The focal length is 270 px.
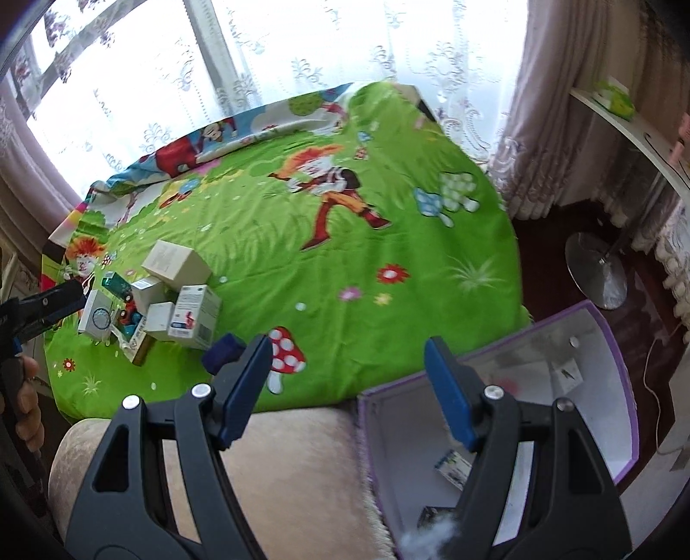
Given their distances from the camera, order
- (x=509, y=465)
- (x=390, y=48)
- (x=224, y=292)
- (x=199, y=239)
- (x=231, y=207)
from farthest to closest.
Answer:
(x=390, y=48) > (x=231, y=207) > (x=199, y=239) > (x=224, y=292) > (x=509, y=465)

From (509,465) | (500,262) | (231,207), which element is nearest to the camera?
(509,465)

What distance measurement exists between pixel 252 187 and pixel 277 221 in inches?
4.70

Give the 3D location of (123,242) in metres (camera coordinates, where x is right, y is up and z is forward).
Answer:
(-0.503, 0.060, 0.430)

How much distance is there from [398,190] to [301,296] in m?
0.20

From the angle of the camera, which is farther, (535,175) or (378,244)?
(535,175)

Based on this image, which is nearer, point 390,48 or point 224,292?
point 224,292

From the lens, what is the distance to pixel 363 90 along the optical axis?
1.428ft

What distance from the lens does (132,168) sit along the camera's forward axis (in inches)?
19.88

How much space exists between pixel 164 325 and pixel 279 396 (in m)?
0.16

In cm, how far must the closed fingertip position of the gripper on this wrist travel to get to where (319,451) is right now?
12.4

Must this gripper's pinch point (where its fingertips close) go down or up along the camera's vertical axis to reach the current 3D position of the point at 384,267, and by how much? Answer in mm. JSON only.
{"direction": "up", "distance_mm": 39}

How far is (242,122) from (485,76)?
2.367 feet

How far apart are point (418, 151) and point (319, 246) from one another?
0.631 ft

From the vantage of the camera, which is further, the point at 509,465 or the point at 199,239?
the point at 199,239

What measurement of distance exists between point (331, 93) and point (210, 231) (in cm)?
43.8

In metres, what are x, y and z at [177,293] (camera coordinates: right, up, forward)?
(-0.243, -0.034, 0.320)

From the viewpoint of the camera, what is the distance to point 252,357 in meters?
0.10

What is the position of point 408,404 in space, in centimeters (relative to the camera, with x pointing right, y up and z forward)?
(7.1, -16.4, 28.6)

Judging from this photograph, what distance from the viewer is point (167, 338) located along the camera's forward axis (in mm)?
272

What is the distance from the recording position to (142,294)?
0.869ft

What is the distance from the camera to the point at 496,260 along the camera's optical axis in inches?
10.65

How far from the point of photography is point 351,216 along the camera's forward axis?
13.93 inches

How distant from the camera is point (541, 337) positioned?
251 millimetres

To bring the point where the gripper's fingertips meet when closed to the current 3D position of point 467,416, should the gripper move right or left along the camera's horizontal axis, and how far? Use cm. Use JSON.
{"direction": "right", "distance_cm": 3.5}

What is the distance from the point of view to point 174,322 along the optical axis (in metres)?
0.25

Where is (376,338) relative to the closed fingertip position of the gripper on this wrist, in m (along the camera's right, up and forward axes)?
(0.026, -0.032, 0.124)
